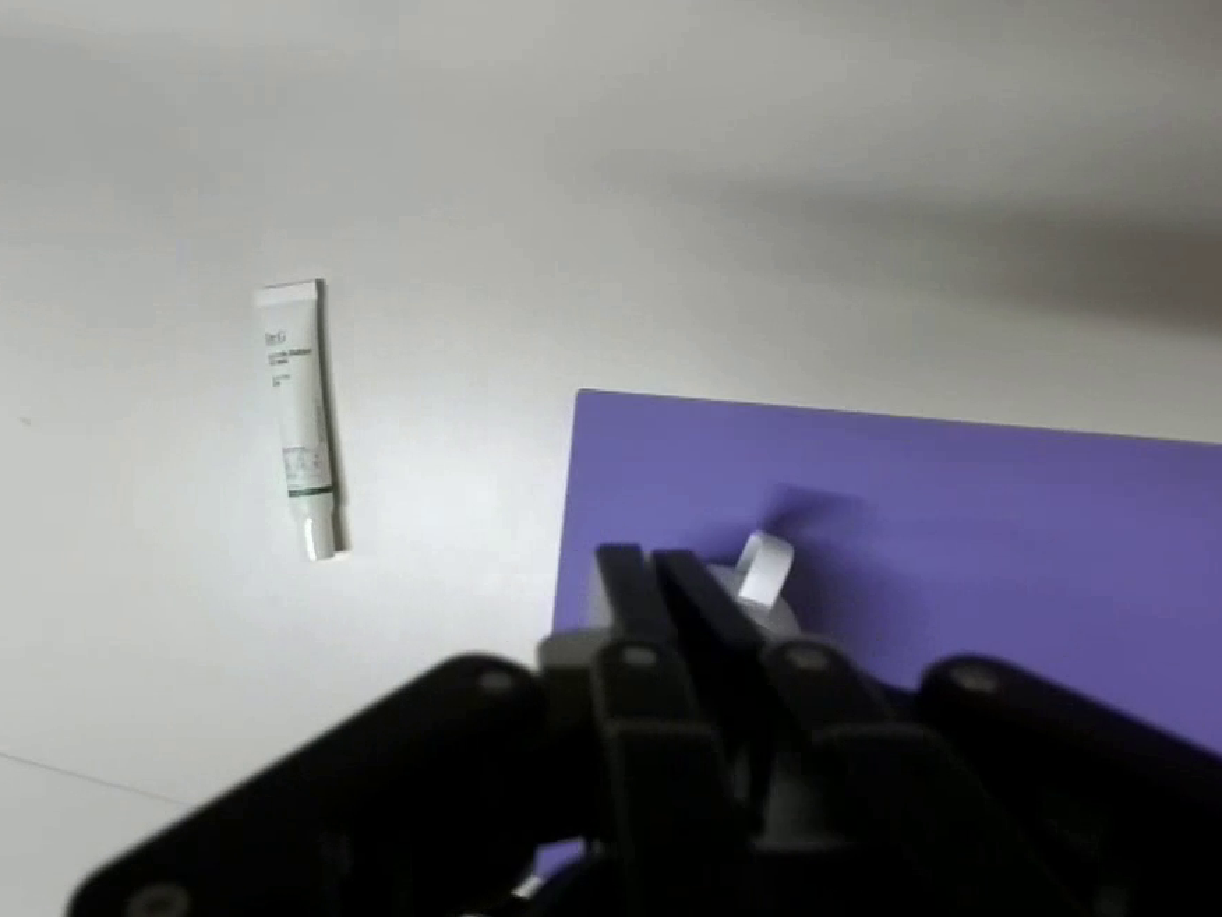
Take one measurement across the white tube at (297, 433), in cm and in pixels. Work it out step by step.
Real size ≈ 13.9 cm
Edges: (287, 285), (306, 552)
Apparent size = sqrt((306 - 287)^2 + (552 - 285)^2) = 268 px
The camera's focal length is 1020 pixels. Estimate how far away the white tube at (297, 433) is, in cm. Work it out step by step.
Depth = focal length * real size / apparent size = 1020 * 13.9 / 268 = 52.9 cm
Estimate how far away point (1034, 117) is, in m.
0.439
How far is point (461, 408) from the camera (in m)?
0.519
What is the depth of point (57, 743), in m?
0.610
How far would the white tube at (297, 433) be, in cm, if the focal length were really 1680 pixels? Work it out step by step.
Depth = focal length * real size / apparent size = 1680 * 13.9 / 268 = 87.1 cm
